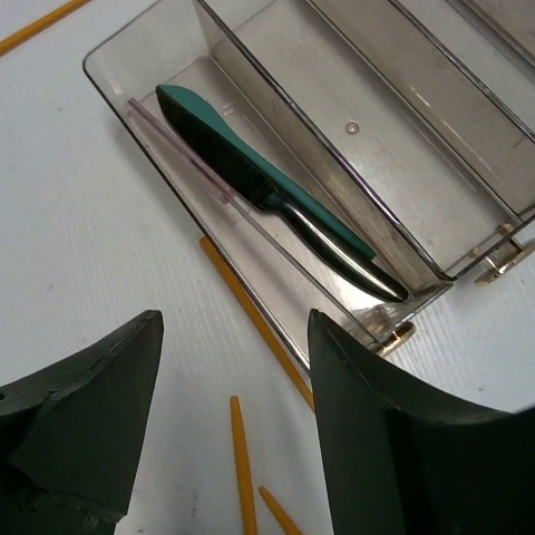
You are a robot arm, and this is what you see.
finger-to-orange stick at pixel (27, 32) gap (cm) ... 31.5
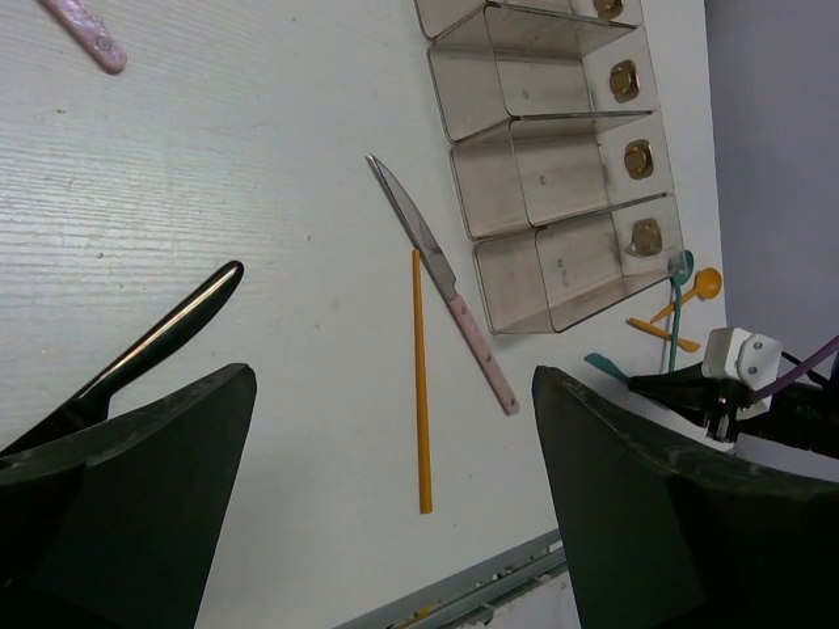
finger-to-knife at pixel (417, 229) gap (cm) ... 24.0
